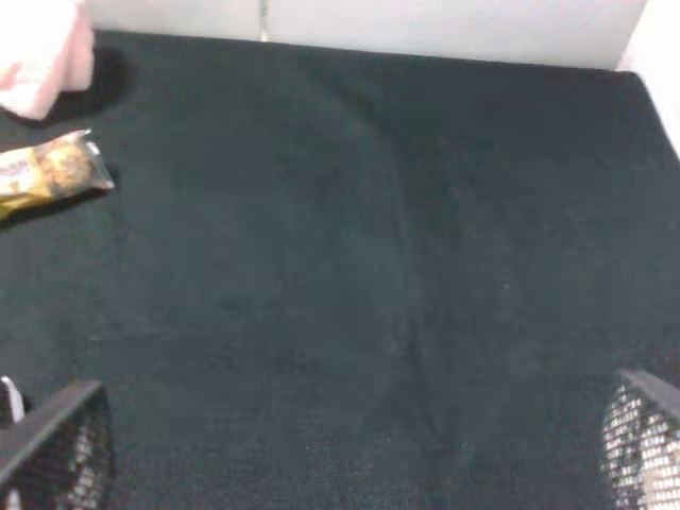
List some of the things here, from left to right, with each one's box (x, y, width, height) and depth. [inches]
1. pink cloth: [0, 0, 94, 120]; 21.0 in
2. yellow snack packet: [0, 131, 114, 89]; 19.3 in

